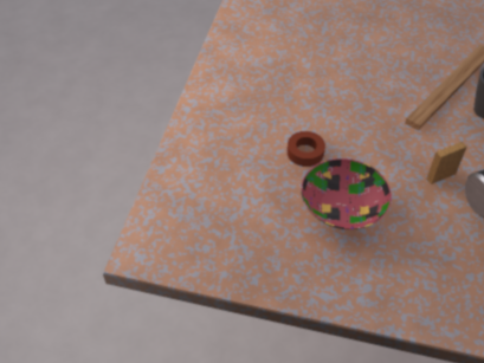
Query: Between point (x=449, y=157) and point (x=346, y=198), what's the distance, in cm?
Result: 16 cm.
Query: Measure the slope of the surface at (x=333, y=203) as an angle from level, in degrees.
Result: 0 degrees.
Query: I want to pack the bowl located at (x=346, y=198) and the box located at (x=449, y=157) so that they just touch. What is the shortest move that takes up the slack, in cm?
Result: 8 cm.
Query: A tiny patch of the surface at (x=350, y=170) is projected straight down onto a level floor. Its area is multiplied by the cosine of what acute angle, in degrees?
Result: 50 degrees.
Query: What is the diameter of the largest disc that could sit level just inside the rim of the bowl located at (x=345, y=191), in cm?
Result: 12 cm.
